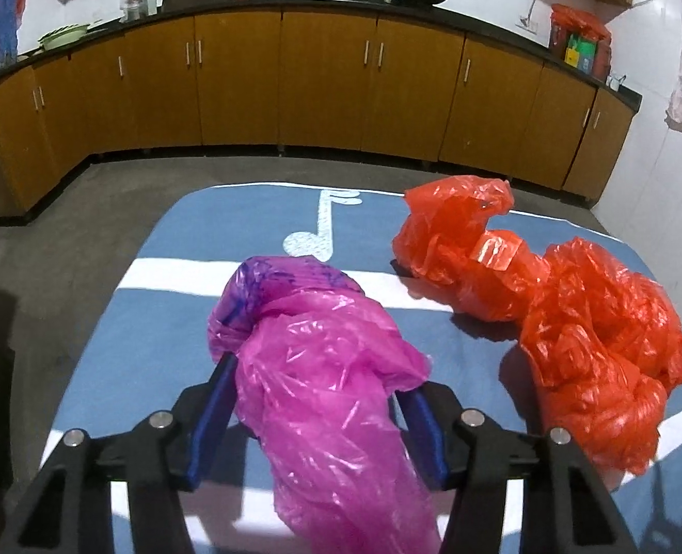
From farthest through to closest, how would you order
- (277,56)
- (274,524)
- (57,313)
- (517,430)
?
(277,56), (57,313), (517,430), (274,524)

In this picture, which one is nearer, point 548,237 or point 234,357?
point 234,357

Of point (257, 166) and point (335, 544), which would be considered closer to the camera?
point (335, 544)

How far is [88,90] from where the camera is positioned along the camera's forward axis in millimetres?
999

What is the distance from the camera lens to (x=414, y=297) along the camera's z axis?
0.194 m

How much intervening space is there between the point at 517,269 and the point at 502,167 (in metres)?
1.582

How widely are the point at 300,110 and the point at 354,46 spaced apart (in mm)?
382

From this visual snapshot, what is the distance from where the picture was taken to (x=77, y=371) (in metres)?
0.126

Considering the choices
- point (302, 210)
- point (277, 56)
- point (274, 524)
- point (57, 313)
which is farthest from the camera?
point (277, 56)

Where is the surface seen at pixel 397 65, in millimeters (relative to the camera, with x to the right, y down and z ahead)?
(251, -880, 1097)

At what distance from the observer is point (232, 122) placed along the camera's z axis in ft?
4.167

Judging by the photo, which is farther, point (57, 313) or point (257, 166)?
point (257, 166)

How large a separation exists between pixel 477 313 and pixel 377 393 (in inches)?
4.40

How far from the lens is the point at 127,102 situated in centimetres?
111.1

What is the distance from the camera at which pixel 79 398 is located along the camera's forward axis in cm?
11.5

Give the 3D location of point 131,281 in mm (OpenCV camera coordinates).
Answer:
(-138, 3, 178)

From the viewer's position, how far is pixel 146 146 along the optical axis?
4.262ft

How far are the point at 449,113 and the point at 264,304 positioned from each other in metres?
1.451

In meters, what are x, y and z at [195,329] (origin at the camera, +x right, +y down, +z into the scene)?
(-0.080, 0.029, 0.160)

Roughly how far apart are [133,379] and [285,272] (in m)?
0.101

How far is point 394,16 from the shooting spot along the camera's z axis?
0.936 metres

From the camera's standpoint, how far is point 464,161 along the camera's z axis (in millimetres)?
1416

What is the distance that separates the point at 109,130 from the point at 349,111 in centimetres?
124.2
